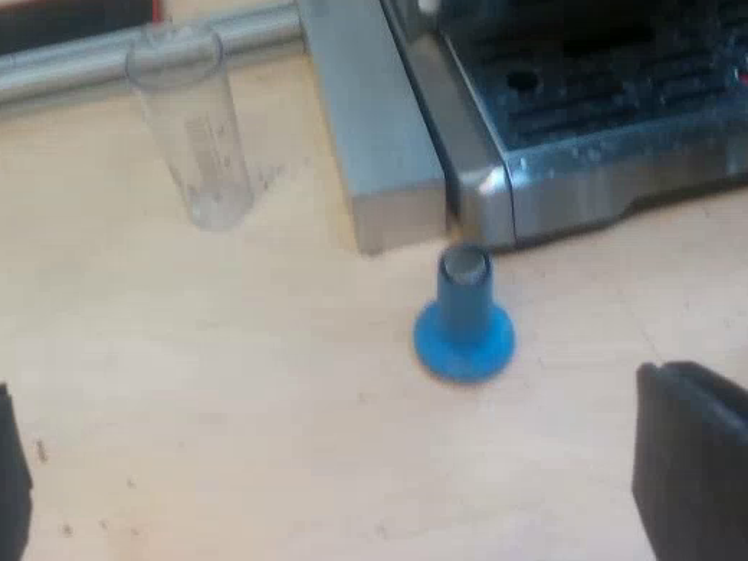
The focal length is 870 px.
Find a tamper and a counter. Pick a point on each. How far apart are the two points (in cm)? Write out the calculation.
Tamper: pixel (463, 328), depth ~ 41.4 cm
Counter: pixel (186, 432), depth ~ 43.9 cm
Gap across the image ~ 14.6 cm
Depth gap = 43.9 - 41.4 = 2.5 cm
Distance = sqrt(gap across the image**2 + depth gap**2) = sqrt(14.6**2 + 2.5**2) = 14.8 cm
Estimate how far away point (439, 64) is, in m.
0.506
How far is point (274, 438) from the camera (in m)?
0.430
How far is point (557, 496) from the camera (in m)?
0.393
